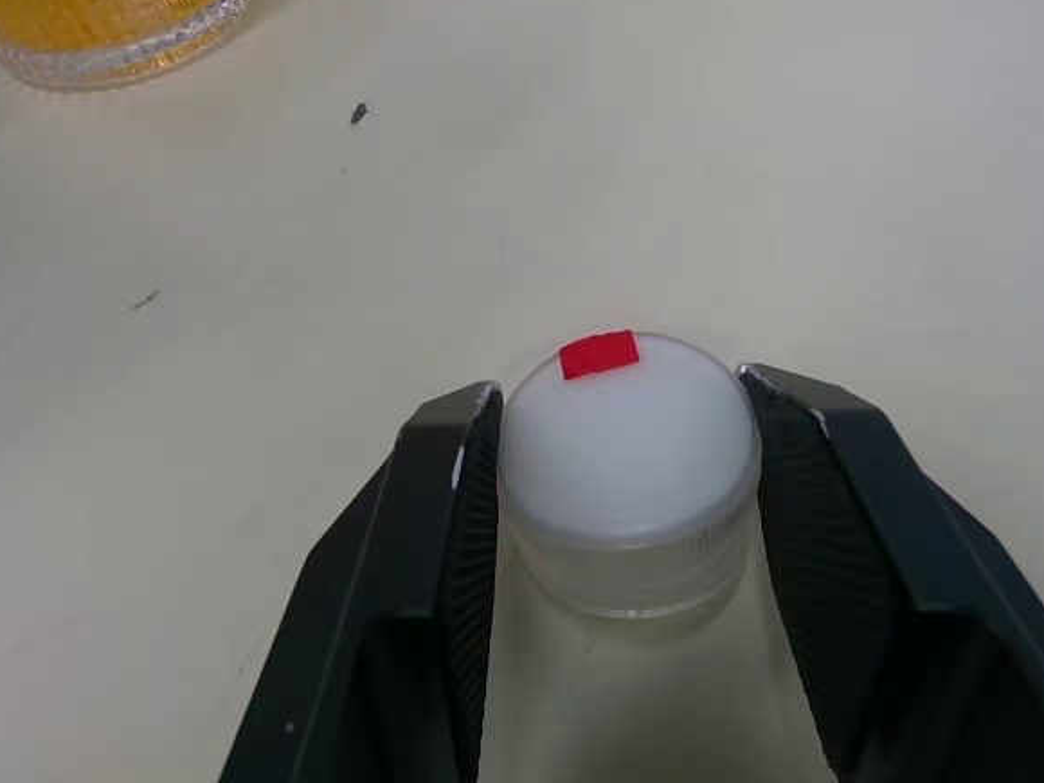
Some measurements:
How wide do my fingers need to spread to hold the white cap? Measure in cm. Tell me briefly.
The true width of the white cap is 3.2 cm.
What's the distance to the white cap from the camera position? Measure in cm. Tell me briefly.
From where the picture was taken, the white cap is about 8.6 cm away.
